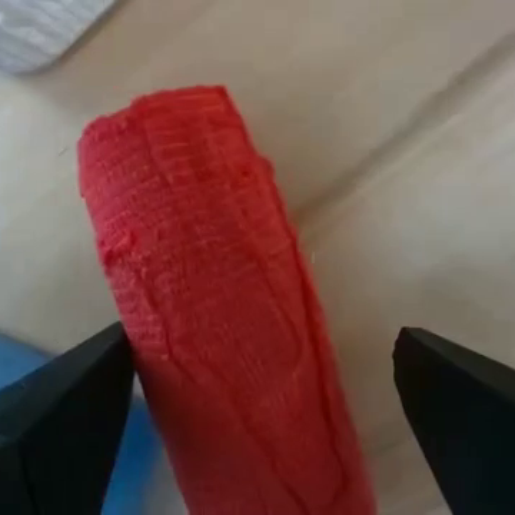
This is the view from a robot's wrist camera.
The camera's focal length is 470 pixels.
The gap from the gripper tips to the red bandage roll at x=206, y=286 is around 1.1 in.
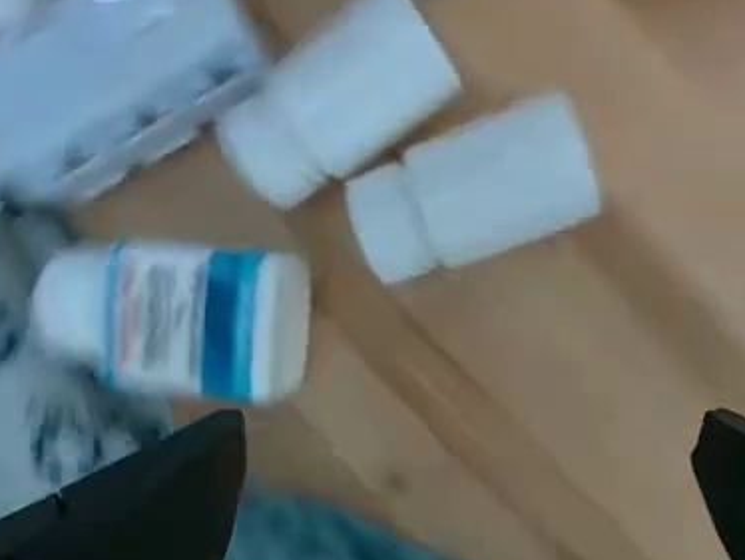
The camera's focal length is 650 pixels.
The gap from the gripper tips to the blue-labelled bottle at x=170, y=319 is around 5.2 in.
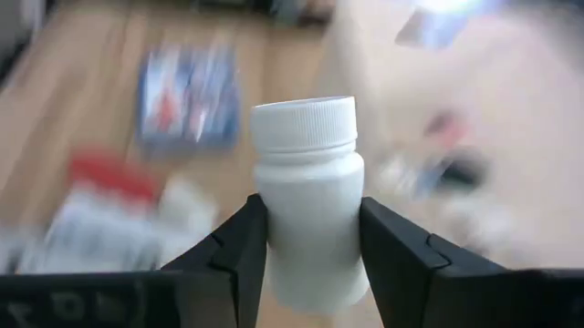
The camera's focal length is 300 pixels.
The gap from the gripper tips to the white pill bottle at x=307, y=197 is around 0.8 in.
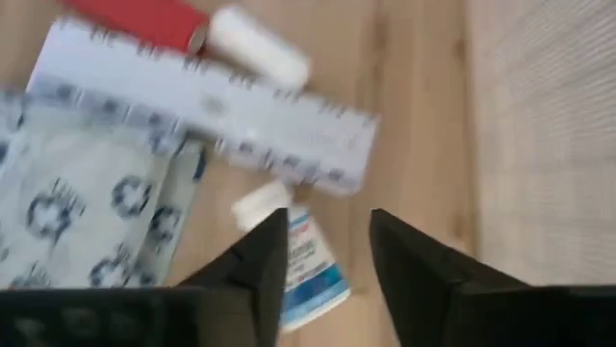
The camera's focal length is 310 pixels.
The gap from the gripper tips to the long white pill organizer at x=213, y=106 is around 5.3 in.
